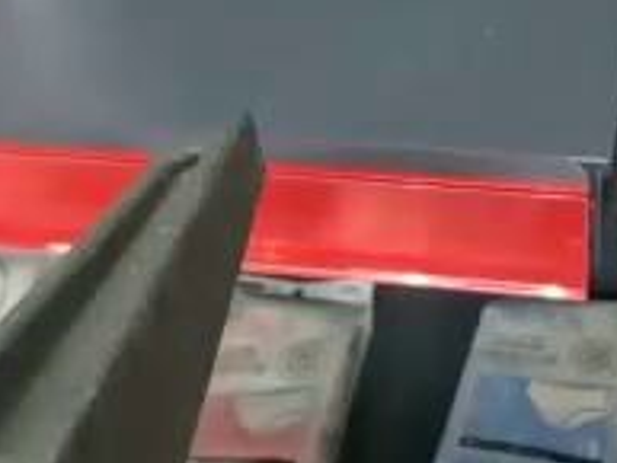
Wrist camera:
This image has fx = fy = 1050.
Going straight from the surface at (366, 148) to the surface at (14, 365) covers 10.2 inches.
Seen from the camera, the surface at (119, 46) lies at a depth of 16.8 inches.
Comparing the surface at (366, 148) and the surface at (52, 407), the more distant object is the surface at (366, 148).
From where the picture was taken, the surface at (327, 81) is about 15.1 inches away.
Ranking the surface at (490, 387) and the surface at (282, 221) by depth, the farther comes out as the surface at (490, 387).
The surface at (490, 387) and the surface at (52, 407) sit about 25.3 inches from each other.
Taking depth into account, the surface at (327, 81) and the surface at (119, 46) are 3.5 inches apart.
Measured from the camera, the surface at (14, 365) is 3.8 inches away.
